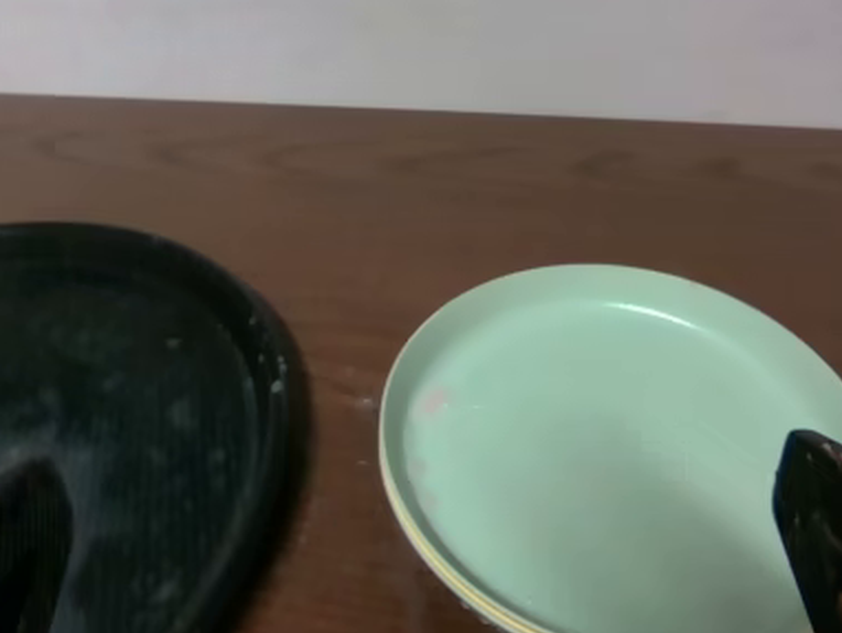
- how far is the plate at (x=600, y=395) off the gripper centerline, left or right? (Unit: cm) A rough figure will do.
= right: 9
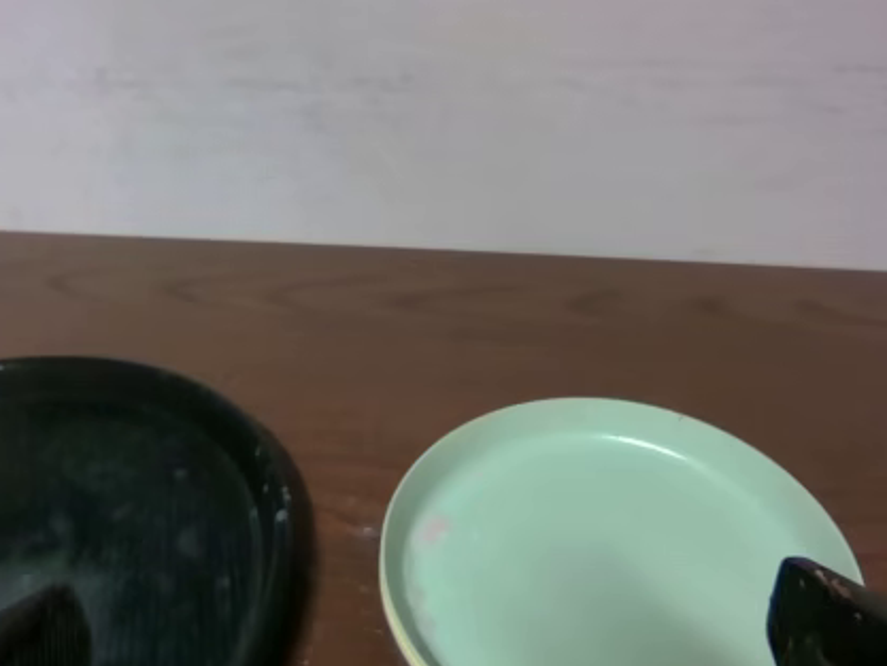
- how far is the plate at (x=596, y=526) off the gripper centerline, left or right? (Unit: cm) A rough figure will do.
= right: 8
